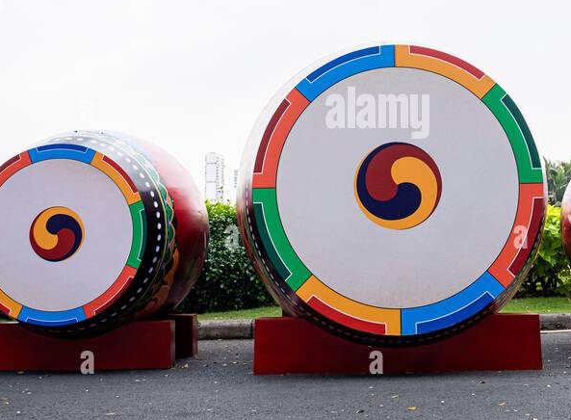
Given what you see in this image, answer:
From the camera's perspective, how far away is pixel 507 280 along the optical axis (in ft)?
20.1

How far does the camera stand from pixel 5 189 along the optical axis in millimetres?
7041

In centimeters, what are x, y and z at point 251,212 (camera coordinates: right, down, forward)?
(-24, 1, 624)

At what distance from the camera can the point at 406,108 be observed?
6.20 m

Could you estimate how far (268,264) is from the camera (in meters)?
6.25

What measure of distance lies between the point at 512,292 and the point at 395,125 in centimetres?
159

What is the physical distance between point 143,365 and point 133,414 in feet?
5.82

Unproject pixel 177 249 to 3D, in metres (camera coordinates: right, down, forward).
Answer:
(-0.91, 0.32, 7.21)

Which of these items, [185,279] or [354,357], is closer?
[354,357]

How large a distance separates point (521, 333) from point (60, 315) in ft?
12.0

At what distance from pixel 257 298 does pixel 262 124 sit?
577 centimetres

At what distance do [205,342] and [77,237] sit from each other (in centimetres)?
284

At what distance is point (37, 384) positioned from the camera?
664 cm

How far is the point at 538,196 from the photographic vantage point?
611cm

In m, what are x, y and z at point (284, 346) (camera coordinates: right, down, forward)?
(0.01, 1.06, 6.55)

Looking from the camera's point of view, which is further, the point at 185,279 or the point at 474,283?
the point at 185,279

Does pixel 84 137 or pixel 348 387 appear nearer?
pixel 348 387

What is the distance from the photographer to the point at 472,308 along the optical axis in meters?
6.12

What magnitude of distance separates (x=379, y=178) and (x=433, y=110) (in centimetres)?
67

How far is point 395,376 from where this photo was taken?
20.8 ft

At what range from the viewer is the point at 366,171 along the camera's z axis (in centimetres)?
620
